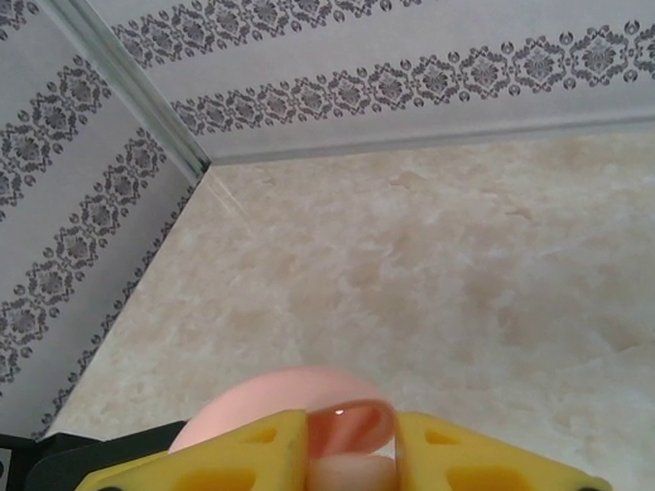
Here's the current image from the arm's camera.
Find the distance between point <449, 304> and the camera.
48.2 centimetres
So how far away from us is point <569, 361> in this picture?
40.1 centimetres
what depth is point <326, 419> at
10.2 centimetres
